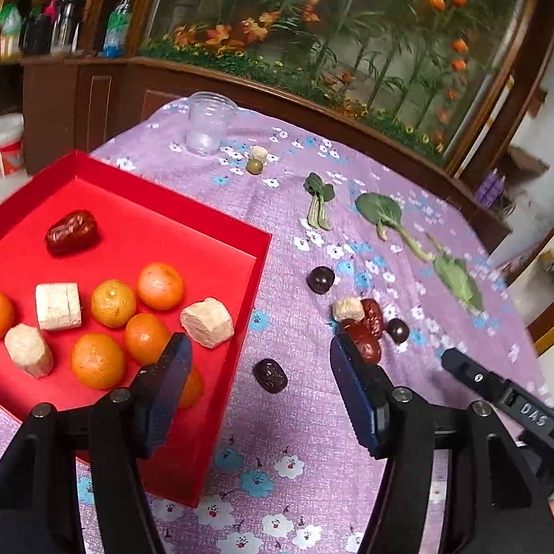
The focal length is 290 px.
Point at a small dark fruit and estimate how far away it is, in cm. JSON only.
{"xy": [320, 278], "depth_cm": 28.1}
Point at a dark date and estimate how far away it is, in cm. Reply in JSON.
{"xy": [75, 232], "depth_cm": 19.3}
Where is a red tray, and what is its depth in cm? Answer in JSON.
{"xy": [147, 223], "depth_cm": 26.3}
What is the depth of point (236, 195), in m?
0.36
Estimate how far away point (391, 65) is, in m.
1.06
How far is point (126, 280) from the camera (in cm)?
21.2
